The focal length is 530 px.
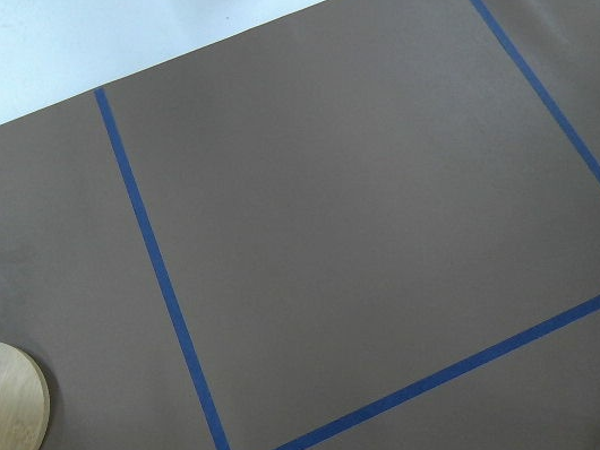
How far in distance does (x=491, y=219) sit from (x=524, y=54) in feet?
0.615

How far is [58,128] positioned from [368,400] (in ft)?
1.316

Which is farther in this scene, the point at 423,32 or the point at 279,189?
the point at 423,32

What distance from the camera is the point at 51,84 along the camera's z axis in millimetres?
642

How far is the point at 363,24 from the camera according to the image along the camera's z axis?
1.841ft

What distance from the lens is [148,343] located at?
45.4cm

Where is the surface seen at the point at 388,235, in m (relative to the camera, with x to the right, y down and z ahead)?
(0.080, 0.010, 0.471)

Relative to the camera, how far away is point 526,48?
0.533 meters

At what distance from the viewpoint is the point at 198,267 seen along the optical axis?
47.5cm

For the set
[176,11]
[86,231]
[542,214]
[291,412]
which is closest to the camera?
[291,412]

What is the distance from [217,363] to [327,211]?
16.5cm

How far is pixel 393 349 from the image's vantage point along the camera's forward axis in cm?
43.3

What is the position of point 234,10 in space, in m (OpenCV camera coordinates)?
(-0.079, -0.263, 0.661)

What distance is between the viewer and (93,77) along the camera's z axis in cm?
63.8

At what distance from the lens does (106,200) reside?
50.9 cm

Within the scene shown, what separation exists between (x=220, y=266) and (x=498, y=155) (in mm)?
278

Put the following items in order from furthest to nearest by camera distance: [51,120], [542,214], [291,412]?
[51,120]
[542,214]
[291,412]

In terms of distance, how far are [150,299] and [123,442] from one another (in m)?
0.119

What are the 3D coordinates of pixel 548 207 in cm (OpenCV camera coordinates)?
(22.5, -1.6, 46.8)

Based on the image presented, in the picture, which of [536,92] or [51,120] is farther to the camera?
[51,120]

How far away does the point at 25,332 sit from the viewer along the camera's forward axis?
466mm

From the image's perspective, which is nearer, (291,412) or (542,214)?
(291,412)

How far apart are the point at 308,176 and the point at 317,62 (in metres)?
0.131
